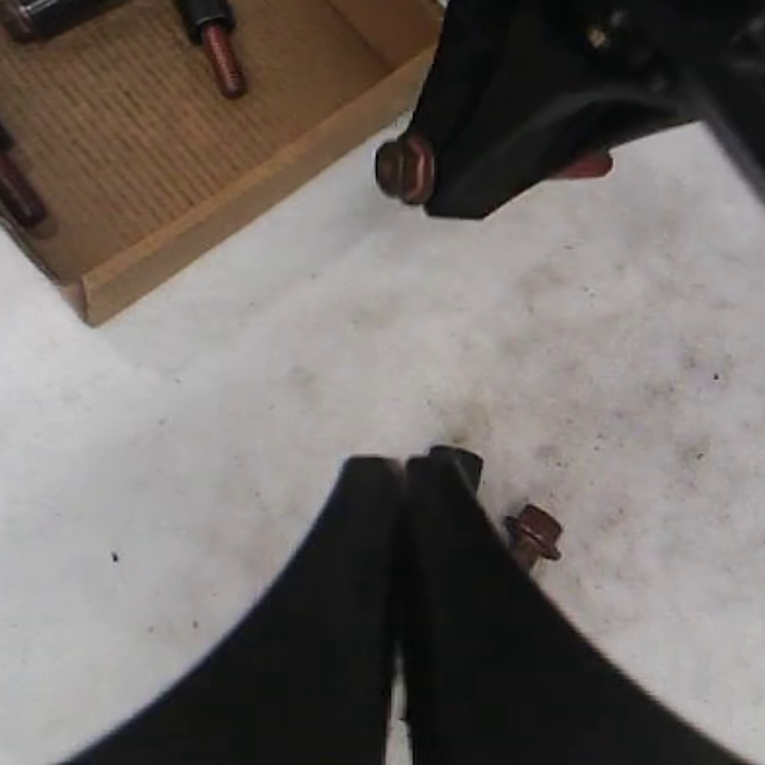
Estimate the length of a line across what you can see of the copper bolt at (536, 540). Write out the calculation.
Real size ≈ 1.7 cm
Endpoints: (523, 508), (545, 560)
Apparent size = √((545 - 523)² + (560 - 508)²) = 56 px
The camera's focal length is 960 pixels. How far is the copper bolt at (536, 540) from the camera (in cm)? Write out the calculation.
Depth = focal length × real size / apparent size = 960 × 1.7 / 56 = 29.1 cm
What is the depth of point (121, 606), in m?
0.28
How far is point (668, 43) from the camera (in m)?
0.18
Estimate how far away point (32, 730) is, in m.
0.27
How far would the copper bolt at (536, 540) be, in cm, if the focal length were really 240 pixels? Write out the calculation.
Depth = focal length × real size / apparent size = 240 × 1.7 / 56 = 7.3 cm
